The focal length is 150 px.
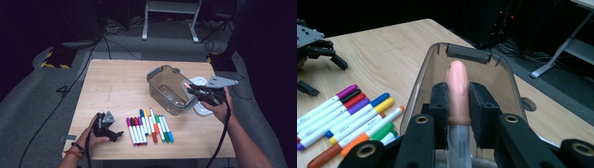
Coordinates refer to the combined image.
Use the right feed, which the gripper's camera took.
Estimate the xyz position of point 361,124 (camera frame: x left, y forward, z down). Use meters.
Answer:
(0.161, 0.292, 0.079)

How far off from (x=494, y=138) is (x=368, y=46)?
0.511 m

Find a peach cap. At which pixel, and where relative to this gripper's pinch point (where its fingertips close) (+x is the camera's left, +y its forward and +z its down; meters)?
[457, 87], offset (0.001, -0.016, -0.005)

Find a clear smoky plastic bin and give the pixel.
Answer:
[422, 78]

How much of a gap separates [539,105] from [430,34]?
44.3 centimetres

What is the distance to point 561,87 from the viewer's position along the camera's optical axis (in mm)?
1548

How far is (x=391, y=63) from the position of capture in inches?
17.49

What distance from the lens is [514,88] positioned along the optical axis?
0.831 feet

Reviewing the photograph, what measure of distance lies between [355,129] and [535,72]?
174.6 centimetres

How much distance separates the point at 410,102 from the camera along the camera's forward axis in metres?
0.202

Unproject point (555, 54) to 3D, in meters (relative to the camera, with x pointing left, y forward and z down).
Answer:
(-1.204, 1.645, -0.325)

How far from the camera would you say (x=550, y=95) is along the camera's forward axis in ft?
4.695

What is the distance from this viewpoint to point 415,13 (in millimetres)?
1387

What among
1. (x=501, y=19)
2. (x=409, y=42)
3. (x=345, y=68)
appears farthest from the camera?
(x=501, y=19)

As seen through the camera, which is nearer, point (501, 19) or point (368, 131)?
point (368, 131)

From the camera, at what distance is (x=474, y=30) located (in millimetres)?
1654

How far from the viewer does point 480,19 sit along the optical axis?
155.9cm

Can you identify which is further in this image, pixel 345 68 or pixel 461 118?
pixel 345 68

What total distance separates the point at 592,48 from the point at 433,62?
2062mm
